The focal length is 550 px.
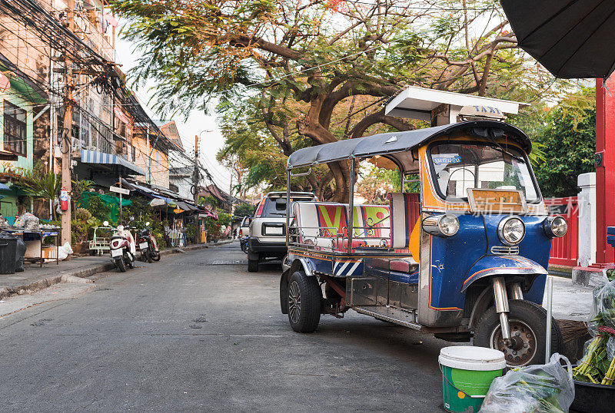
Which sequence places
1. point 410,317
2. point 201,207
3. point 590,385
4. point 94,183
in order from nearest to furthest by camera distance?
1. point 590,385
2. point 410,317
3. point 94,183
4. point 201,207

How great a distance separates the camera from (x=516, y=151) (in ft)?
17.5

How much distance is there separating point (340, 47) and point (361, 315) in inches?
309

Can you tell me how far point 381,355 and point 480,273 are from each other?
1.79 metres

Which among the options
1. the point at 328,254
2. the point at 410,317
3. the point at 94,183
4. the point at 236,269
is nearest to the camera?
the point at 410,317

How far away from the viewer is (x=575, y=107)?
1390cm

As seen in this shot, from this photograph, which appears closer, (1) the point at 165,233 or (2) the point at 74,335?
(2) the point at 74,335

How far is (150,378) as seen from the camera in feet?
15.2

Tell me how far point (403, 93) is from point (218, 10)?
7807 mm

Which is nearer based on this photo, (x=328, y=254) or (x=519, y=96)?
(x=328, y=254)

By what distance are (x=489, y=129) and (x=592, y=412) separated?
2.69 metres

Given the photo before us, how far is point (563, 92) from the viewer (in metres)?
14.3

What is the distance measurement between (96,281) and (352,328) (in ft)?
26.6

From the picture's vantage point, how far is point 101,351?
5.58 metres

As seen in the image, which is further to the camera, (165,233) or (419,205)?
(165,233)

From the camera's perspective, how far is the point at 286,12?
14.0 metres

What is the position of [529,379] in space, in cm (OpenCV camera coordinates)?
(133, 104, 328)

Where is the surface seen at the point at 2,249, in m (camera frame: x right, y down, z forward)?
(-6.94, 0.99, 12.49)

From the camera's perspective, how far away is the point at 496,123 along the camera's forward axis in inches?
197

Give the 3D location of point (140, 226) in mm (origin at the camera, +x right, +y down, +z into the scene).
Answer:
(-6887, 807, 22594)

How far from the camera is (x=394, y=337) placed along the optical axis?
6719mm

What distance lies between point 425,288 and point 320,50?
982cm

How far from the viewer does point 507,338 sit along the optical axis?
4.07 m
